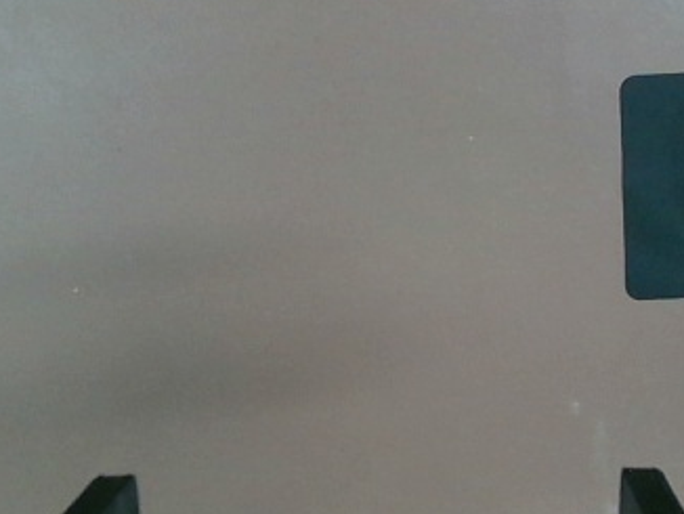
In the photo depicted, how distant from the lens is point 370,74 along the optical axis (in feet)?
1.83

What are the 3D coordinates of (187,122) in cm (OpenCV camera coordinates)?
(-10.7, -9.5, 58.2)

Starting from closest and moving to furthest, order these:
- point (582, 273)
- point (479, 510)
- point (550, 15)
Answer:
point (550, 15), point (582, 273), point (479, 510)

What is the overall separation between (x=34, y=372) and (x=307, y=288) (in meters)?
0.21

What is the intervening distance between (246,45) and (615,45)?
25.6 centimetres

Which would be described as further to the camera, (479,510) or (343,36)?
(479,510)

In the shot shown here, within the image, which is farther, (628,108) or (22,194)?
(22,194)

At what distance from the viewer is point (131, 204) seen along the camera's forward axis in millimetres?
600

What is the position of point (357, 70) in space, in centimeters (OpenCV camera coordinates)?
(1.1, -13.0, 55.9)

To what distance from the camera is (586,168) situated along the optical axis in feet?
1.82

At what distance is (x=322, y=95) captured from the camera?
567 mm

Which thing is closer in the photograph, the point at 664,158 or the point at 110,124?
the point at 664,158

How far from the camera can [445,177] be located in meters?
0.57

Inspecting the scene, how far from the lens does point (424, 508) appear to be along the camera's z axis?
0.62 m

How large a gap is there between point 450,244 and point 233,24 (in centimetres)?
21.6

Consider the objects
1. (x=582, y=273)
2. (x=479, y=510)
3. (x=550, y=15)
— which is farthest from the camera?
(x=479, y=510)

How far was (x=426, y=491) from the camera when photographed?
0.62 meters

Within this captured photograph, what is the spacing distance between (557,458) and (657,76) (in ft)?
0.94

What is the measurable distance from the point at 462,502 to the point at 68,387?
30.5 cm

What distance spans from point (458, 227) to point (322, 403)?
16.5 centimetres

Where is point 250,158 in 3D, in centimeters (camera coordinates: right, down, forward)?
(-6.4, -7.1, 58.4)

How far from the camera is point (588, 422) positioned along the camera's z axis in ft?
1.95

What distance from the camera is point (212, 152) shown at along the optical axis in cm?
58.5
